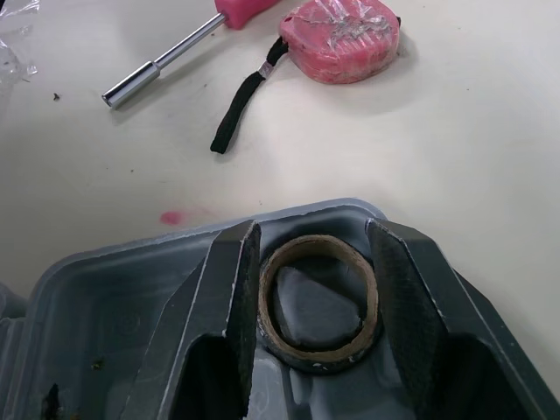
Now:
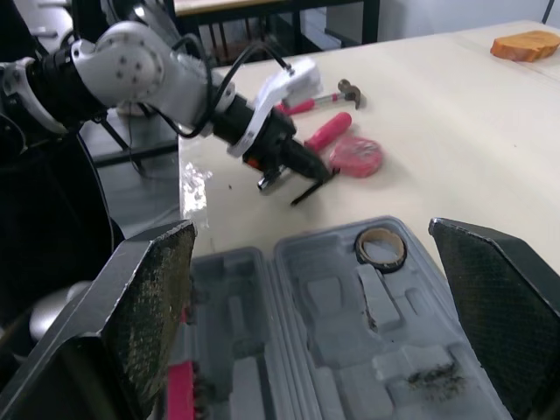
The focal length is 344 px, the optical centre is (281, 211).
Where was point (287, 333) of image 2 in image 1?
out of view
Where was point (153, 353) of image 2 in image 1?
on the gripper
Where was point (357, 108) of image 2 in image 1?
out of view
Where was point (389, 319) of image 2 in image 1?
out of view
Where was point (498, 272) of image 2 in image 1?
on the gripper
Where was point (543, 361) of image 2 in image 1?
on the gripper
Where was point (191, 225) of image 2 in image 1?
on the gripper
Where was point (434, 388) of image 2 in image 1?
out of view
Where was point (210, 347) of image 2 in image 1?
out of view
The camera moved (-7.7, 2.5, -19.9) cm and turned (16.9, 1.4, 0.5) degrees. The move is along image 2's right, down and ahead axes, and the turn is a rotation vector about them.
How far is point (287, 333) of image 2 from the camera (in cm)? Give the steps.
Same point in image 1: out of view, so can't triangulate
Depth by eye ~ 24.2 cm
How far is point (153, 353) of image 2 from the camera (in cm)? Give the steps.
Same point in image 1: it moves with the camera, so can't triangulate
Depth by eye ~ 6.9 cm
